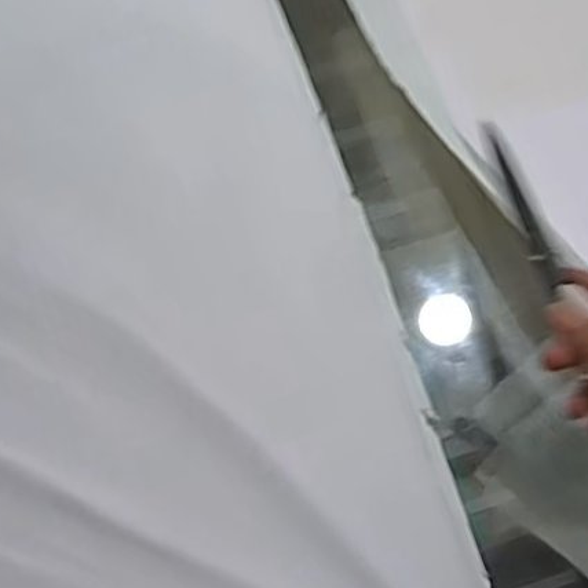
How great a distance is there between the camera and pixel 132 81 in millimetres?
716

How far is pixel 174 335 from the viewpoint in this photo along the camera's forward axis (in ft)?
2.064

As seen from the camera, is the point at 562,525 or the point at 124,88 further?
the point at 562,525

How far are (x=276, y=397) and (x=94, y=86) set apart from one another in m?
0.309

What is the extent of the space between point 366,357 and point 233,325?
10.3 cm

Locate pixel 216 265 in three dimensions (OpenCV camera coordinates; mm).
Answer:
(-60, -22, 656)

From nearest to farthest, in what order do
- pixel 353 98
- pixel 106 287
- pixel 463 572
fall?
pixel 463 572 < pixel 106 287 < pixel 353 98

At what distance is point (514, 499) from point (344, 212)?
1.341 ft

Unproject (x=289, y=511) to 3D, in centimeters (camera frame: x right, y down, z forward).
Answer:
(-0.3, 15.5, 59.6)

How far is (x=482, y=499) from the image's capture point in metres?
0.904

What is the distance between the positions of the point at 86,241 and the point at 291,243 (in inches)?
6.24

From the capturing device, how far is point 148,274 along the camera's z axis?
25.50 inches

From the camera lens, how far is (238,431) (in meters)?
0.611

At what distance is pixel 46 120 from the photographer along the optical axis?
0.700 metres

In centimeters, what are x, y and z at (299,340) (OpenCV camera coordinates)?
(0.4, 3.5, 62.9)

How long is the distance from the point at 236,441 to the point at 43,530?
149 mm

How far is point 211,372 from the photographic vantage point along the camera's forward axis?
62.1cm

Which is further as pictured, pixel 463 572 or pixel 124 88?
pixel 124 88

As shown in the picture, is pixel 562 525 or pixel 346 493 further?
pixel 562 525

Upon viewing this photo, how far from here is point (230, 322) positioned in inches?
25.04

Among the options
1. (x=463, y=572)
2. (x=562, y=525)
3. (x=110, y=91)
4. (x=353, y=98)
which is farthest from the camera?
(x=353, y=98)

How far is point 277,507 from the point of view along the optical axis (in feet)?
1.962

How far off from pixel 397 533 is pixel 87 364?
25.3 centimetres
